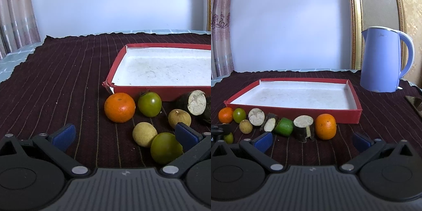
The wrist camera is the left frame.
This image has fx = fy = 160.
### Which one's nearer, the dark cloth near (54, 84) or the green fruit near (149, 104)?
green fruit

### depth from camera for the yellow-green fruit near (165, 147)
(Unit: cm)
14.0

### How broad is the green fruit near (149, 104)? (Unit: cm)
3.5

